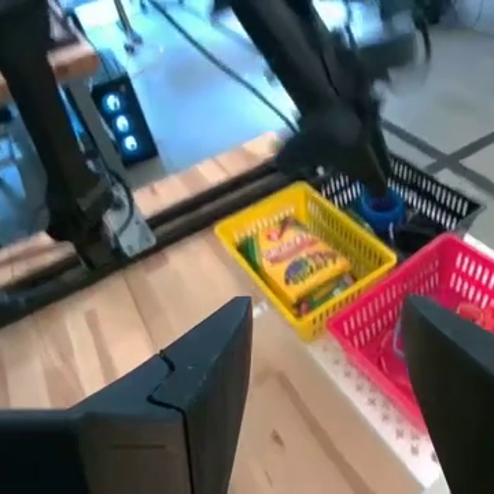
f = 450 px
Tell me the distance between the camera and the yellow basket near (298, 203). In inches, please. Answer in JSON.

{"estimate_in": 19.3}

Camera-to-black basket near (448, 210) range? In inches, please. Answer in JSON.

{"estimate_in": 18.5}

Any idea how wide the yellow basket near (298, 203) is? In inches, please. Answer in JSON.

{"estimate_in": 4.3}

